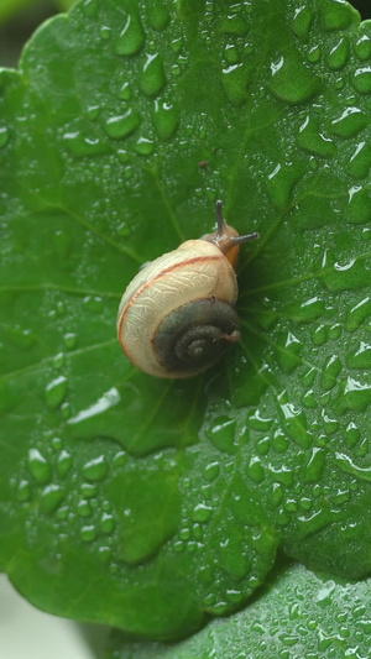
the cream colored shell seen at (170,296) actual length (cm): 1.3
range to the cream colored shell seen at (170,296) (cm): 10.6
